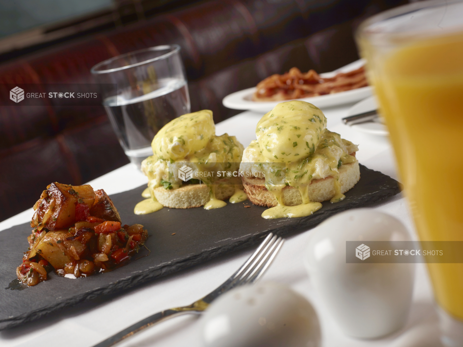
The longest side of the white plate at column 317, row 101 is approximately 22.0cm.
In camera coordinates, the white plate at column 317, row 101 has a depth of 89.0cm.
